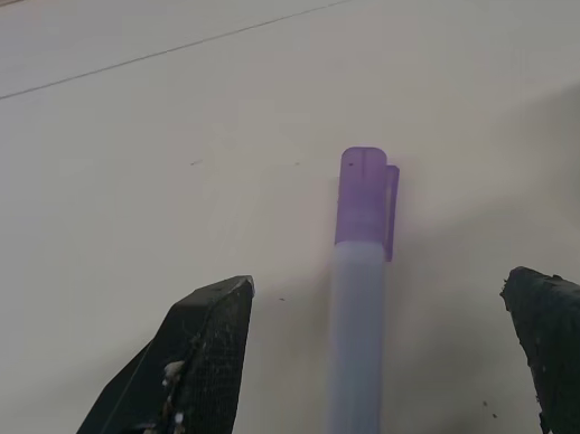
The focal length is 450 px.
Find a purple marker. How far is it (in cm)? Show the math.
Pixel: (362, 304)
Edges: (330, 330), (383, 334)
Apparent span = √((383 - 330)² + (334 - 330)²) = 53 px
Physical span ≈ 1.6 cm
Depth = focal length · physical span / apparent span = 450 · 1.6 / 53 = 13.6 cm
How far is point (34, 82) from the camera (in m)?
0.22
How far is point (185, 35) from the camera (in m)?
0.23
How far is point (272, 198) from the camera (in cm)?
17.3
